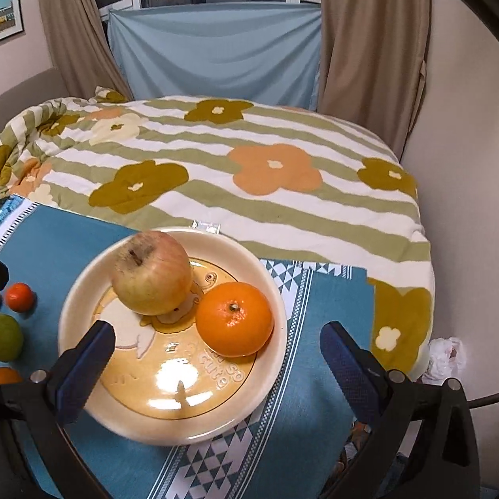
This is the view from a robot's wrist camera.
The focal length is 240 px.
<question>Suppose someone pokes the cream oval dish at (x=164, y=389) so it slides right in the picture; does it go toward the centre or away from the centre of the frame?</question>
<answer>toward the centre</answer>
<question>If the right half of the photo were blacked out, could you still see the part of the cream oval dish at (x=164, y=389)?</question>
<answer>yes</answer>
